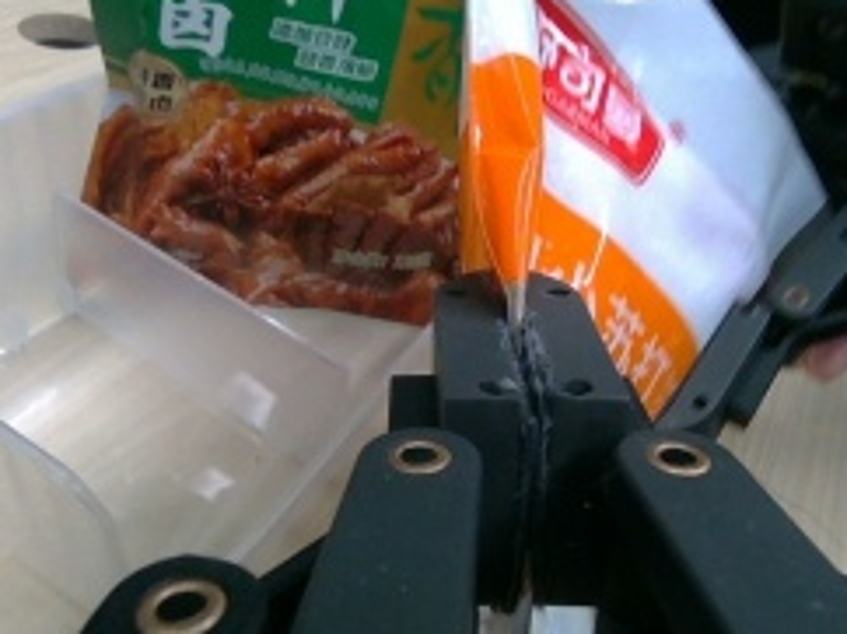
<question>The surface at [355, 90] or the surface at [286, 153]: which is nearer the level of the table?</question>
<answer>the surface at [286, 153]</answer>
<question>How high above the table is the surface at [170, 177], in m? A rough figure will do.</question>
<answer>0.07 metres</answer>
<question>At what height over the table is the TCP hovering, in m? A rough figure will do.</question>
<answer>0.16 metres</answer>
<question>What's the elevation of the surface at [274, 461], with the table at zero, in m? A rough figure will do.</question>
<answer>0.00 metres</answer>
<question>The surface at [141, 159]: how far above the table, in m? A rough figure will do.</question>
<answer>0.07 metres</answer>
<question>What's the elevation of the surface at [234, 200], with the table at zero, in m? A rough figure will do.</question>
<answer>0.06 metres</answer>
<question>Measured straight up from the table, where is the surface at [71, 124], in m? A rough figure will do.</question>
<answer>0.08 metres</answer>
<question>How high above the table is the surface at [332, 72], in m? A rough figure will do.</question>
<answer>0.12 metres</answer>
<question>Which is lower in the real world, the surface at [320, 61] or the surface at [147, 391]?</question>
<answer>the surface at [147, 391]</answer>
